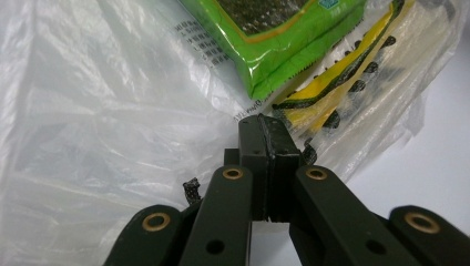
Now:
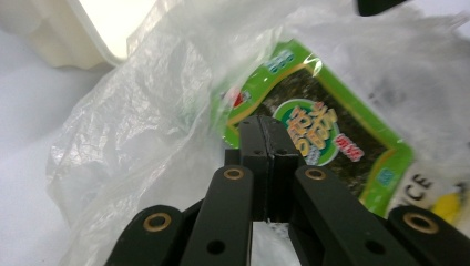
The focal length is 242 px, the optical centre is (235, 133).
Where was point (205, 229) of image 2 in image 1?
on the gripper
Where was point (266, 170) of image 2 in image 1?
on the gripper
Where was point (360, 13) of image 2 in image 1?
out of view
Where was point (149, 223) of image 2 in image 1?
on the gripper
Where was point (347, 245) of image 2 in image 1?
on the gripper
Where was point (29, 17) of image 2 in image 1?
out of view
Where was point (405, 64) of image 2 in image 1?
out of view
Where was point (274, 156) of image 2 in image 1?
on the gripper
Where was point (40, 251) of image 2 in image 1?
out of view
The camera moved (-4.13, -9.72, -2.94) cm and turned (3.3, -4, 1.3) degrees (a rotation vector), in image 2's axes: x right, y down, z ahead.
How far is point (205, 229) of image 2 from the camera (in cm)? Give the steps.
In image 1: it moves with the camera, so can't triangulate
Estimated depth ≈ 5.1 cm
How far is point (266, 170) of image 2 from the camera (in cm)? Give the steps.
In image 1: it moves with the camera, so can't triangulate
Estimated depth ≈ 8.0 cm
